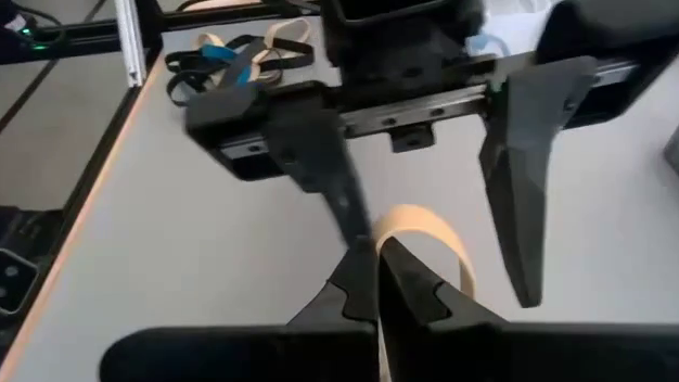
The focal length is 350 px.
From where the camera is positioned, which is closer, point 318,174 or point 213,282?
point 318,174

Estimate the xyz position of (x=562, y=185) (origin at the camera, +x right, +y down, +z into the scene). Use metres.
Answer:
(0.208, -0.006, 0.326)

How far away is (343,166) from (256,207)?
228mm

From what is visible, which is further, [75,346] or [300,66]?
[300,66]

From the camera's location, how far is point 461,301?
2.64 inches

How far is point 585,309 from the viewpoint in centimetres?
25.5

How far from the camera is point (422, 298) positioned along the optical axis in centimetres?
6.8

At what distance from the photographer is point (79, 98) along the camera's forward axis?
2.030 metres

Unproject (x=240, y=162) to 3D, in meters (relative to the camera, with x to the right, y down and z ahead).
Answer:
(-0.047, -0.014, 0.170)

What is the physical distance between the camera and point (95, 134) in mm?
1794

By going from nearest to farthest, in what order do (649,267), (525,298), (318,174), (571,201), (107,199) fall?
(525,298) → (318,174) → (649,267) → (571,201) → (107,199)

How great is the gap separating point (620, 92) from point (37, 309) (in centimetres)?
42.5

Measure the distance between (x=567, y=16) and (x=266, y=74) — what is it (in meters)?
0.404

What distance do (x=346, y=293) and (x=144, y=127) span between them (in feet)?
1.508

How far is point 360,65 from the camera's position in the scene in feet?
0.465

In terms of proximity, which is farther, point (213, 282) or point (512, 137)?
point (213, 282)

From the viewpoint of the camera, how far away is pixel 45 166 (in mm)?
1674

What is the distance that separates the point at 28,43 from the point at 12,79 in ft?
7.531

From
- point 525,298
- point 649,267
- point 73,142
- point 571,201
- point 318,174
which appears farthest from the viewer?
point 73,142

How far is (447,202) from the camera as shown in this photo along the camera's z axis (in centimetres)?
32.7

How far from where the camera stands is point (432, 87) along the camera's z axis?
0.461ft

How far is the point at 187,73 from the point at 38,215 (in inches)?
9.42

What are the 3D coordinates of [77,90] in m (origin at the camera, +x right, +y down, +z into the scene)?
(-1.544, -0.591, 2.085)
